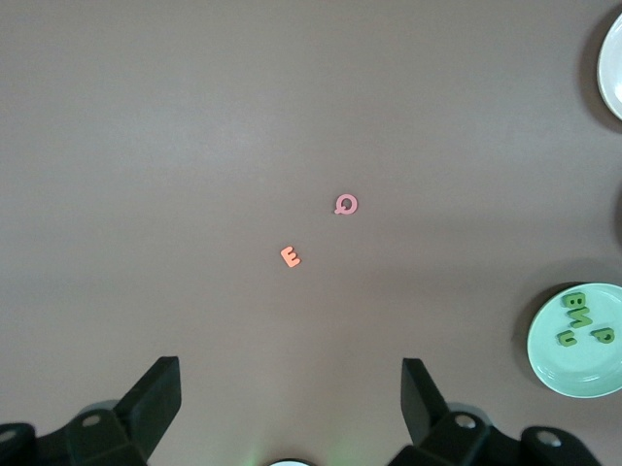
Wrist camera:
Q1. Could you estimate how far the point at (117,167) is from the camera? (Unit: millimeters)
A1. 612

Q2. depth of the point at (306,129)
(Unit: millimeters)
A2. 590

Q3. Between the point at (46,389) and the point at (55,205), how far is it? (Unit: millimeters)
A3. 345

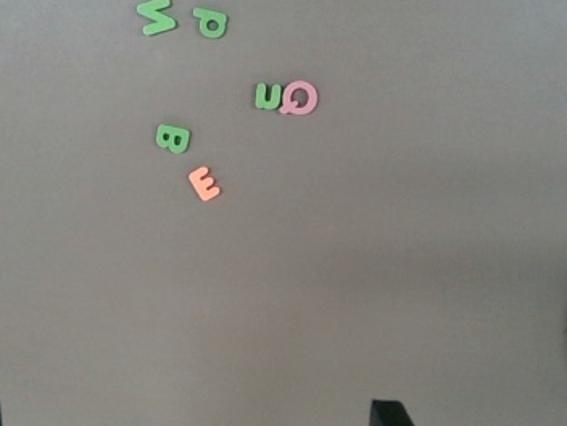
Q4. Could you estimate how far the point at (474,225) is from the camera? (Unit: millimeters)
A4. 644

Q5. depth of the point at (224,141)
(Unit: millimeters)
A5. 616

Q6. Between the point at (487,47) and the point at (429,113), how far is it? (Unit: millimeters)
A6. 80

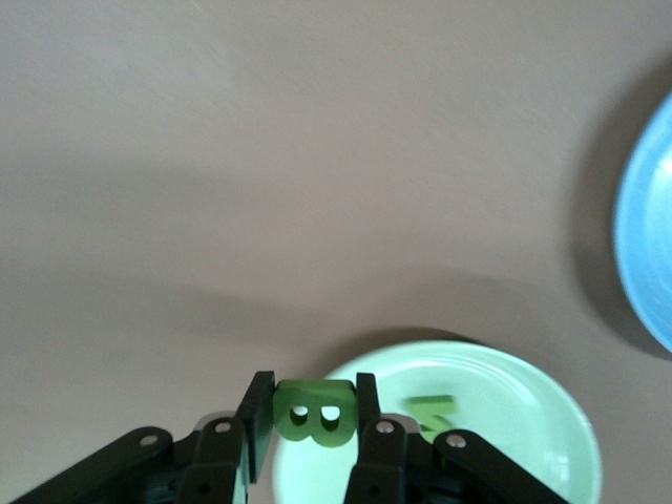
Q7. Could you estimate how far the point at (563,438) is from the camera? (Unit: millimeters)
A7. 254

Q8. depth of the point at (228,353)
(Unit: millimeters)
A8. 271

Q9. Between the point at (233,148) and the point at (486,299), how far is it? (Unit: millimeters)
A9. 180

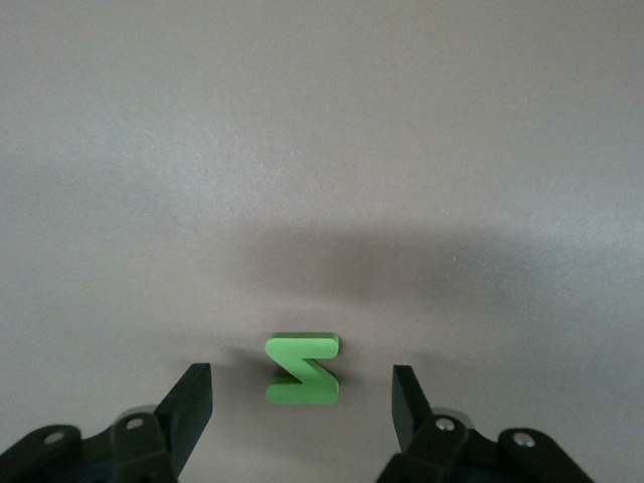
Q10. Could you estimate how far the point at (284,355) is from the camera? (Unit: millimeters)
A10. 171

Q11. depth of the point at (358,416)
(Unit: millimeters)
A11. 179

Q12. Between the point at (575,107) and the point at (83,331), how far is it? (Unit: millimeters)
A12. 242

